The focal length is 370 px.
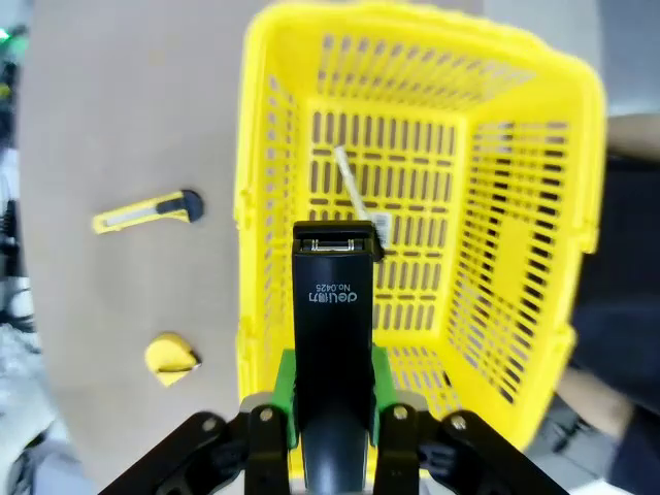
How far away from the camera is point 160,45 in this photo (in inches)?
13.73

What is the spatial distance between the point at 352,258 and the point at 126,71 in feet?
1.320

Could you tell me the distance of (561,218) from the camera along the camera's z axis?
259mm

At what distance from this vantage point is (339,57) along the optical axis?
0.845 feet

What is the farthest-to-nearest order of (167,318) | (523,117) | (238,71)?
(167,318) → (238,71) → (523,117)

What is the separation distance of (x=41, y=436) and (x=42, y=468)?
137.2 cm

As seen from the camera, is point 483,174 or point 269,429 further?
point 483,174

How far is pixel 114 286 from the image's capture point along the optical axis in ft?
1.371

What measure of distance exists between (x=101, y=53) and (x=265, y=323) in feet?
1.235

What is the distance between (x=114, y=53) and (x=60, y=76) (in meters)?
0.085

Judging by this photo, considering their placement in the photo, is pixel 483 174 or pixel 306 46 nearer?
pixel 306 46

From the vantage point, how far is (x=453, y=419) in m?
0.095

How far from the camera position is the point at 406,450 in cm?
8.3

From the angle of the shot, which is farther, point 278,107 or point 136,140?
point 136,140

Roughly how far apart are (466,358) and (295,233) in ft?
1.113

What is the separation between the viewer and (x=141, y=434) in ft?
1.576

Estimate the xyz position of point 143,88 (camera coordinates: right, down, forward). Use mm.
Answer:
(-212, -192, 361)

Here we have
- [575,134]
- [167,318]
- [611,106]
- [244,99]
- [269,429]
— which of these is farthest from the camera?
[611,106]

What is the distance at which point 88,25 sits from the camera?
32.8cm

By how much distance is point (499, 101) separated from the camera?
0.307 meters

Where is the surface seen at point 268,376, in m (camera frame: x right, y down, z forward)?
(-0.049, 0.096, 0.286)

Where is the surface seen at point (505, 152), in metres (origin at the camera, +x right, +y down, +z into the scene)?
(0.170, -0.101, 0.326)

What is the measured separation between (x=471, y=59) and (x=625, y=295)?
0.310 metres
